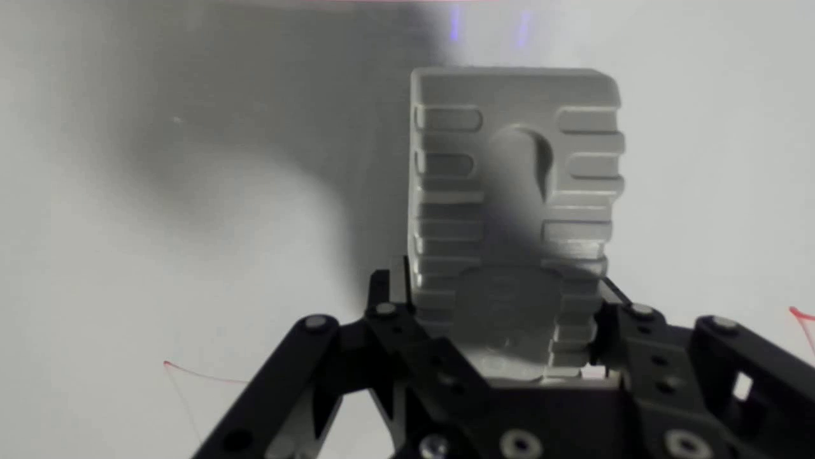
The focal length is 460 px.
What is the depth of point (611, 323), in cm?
13.1
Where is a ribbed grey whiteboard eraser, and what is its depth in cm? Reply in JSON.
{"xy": [516, 139], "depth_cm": 11.8}
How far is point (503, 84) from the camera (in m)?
0.114
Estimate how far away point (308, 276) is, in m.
0.243
